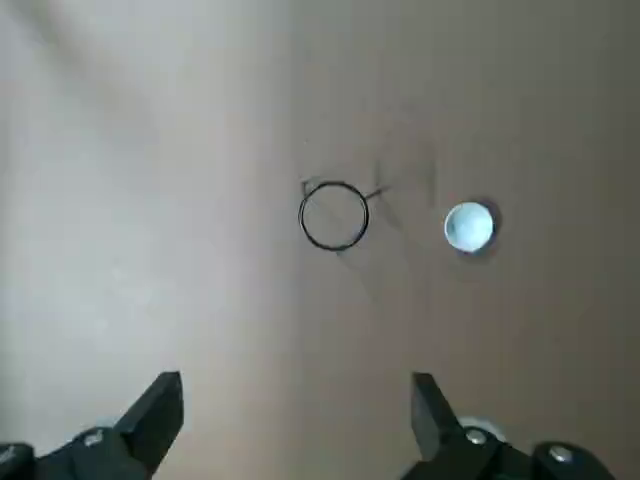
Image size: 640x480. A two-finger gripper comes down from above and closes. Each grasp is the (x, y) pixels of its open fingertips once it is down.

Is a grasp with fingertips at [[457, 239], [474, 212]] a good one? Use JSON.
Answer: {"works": false, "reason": "too_narrow"}

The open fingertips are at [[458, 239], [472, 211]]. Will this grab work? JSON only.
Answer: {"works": false, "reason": "too_narrow"}

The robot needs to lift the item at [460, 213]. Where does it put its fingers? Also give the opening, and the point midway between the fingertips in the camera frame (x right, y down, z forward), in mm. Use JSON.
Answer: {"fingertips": [[453, 253], [477, 197]], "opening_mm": 87, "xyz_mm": [207, -23, 555]}

